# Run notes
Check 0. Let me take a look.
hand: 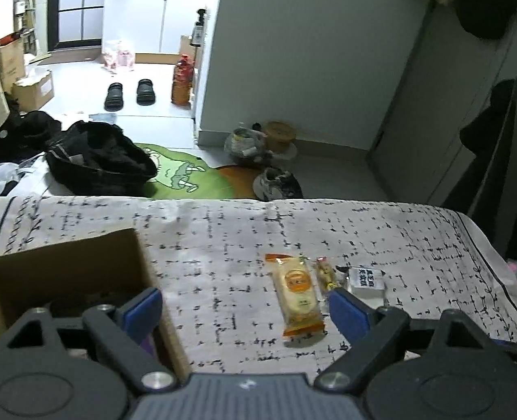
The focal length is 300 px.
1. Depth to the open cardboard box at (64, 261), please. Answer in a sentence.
It's roughly 22.5 cm from the lens.
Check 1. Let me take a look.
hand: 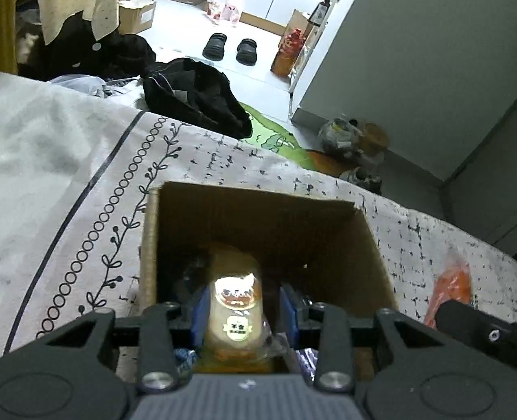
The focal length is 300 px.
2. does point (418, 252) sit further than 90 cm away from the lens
no
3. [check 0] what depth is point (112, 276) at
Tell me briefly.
Roughly 26.4 cm from the viewpoint.
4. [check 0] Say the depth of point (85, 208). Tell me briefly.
Roughly 36.6 cm.
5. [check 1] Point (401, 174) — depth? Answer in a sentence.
Its depth is about 136.2 cm.
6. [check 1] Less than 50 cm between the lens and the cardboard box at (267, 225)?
yes
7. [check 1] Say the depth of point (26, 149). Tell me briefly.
Approximately 25.7 cm.
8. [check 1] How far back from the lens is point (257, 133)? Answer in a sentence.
Its depth is about 116.4 cm.
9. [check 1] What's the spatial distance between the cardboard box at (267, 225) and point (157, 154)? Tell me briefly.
Around 16.7 cm, point to point.
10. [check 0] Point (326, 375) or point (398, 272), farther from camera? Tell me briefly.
point (398, 272)
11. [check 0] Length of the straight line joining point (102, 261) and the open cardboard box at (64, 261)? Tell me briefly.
Roughly 3.8 cm.
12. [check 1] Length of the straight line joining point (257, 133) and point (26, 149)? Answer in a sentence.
They're about 96.9 cm apart.
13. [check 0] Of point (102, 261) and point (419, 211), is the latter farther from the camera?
yes
